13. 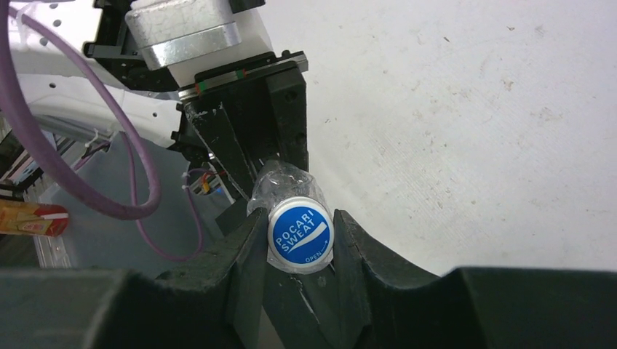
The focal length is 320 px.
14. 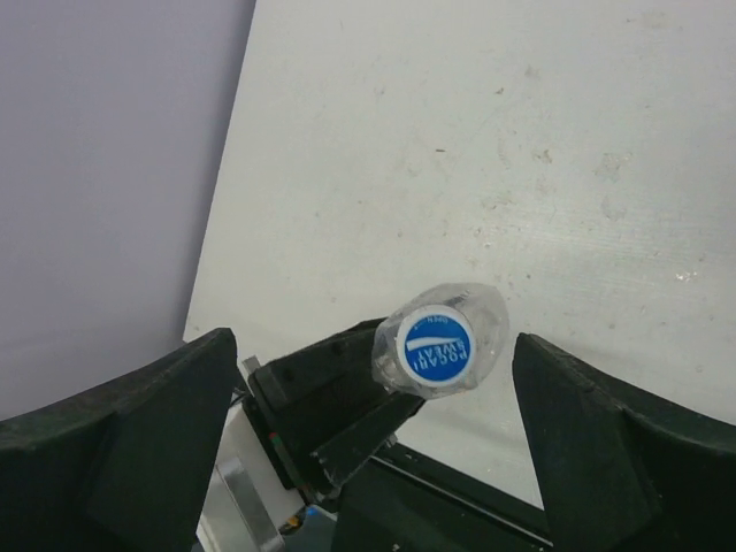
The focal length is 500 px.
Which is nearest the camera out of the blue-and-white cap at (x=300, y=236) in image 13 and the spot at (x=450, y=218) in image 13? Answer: The blue-and-white cap at (x=300, y=236) in image 13.
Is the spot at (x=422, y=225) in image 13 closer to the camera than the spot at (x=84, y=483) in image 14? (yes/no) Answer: No.
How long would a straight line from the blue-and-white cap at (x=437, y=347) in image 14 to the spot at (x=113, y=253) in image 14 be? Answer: 68.1 cm.
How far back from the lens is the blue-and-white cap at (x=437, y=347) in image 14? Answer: 18.1 cm.
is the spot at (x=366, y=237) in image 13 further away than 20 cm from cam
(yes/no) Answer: No.
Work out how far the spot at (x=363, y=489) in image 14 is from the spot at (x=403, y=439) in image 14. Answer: 8.2 cm.
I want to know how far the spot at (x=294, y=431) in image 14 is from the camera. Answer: 24.6 cm.
